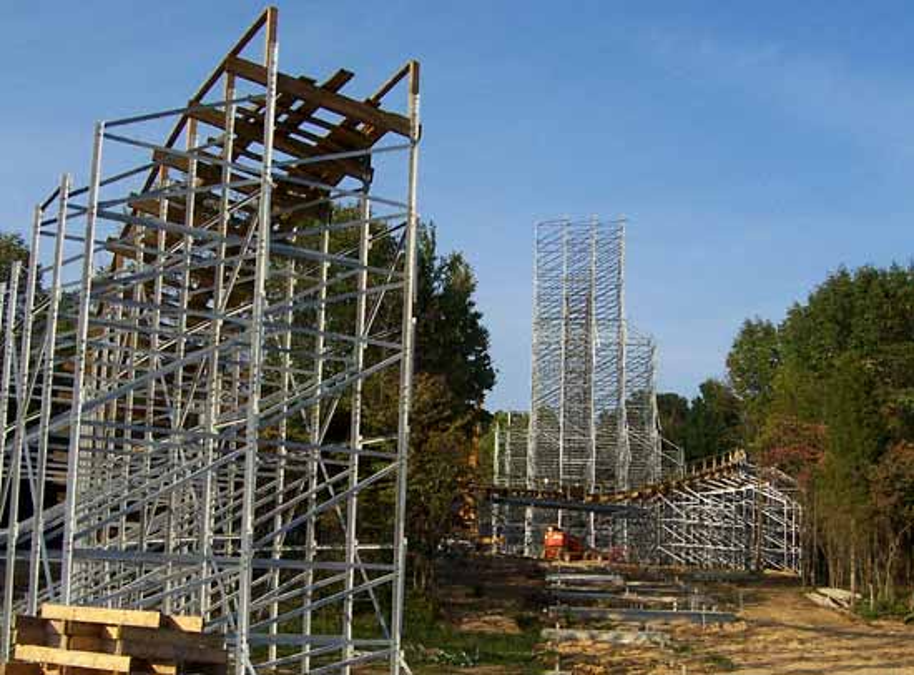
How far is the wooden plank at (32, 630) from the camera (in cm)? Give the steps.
Edge pixels: (15, 634), (49, 634)
Physical size ≈ 29.0 cm
Size in pixels = 49 - 15 = 34 px
Focal length ≈ 1250 px
Depth = focal length * physical size / size in pixels = 1250 * 29.0 / 34 = 1066.2 cm
